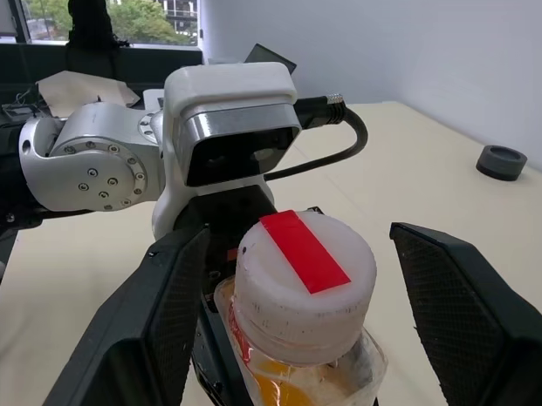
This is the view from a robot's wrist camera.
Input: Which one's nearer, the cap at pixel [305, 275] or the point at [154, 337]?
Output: The closer one is the point at [154, 337].
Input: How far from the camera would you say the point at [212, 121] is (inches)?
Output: Approximately 4 inches.
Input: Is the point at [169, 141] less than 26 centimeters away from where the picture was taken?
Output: yes
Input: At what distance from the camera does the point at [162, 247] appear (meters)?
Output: Around 0.08 meters.
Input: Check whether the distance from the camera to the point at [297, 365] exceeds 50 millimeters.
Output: yes
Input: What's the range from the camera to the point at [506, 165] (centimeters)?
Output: Depth: 52 centimeters.
